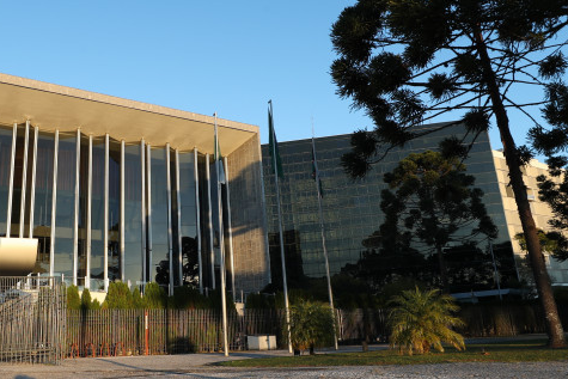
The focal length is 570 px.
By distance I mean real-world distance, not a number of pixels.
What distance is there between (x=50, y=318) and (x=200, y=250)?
628 inches

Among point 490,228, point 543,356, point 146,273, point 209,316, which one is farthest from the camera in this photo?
point 490,228

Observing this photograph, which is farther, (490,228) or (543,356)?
(490,228)

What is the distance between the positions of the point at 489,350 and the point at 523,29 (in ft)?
26.0

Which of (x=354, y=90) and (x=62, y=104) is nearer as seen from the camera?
(x=354, y=90)

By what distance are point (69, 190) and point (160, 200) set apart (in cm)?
522

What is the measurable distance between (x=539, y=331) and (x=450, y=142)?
22801mm

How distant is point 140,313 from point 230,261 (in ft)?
39.1

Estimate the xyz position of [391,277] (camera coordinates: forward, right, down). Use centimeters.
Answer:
(6863, 1248, 1022)

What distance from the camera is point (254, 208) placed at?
116ft

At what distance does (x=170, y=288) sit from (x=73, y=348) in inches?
384

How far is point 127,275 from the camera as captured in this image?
30158mm

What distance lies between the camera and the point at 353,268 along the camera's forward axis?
233ft

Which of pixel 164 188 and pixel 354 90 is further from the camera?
pixel 164 188

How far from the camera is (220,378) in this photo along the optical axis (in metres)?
11.0

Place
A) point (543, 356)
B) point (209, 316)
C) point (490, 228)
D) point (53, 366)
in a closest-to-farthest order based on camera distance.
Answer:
point (543, 356)
point (53, 366)
point (209, 316)
point (490, 228)

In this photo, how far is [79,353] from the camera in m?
21.8

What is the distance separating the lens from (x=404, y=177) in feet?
122

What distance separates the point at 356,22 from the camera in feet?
53.8

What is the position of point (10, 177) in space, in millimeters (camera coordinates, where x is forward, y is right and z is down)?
(28016, -13618, -608)

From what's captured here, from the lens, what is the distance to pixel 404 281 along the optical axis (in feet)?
147

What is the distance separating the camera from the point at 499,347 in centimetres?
1741

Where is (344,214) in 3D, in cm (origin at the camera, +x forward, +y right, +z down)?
(7251, 753, 303)
